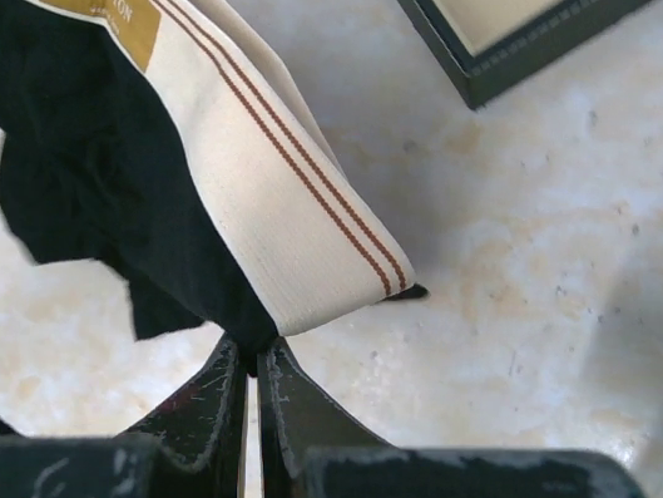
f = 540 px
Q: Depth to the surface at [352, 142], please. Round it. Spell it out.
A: thirty centimetres
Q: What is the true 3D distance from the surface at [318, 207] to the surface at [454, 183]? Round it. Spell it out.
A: sixteen centimetres
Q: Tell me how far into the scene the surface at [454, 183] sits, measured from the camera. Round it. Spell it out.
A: twenty-nine centimetres
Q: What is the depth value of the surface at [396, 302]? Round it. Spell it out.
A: twenty-nine centimetres
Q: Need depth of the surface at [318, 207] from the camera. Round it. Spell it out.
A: fourteen centimetres
